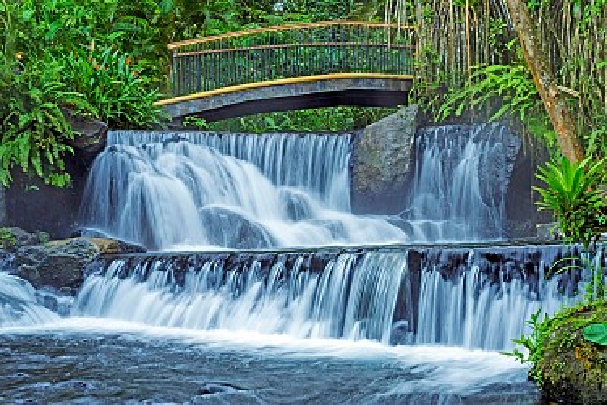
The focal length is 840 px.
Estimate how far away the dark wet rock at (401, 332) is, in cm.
710.5
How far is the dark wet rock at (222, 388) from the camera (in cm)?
552.3
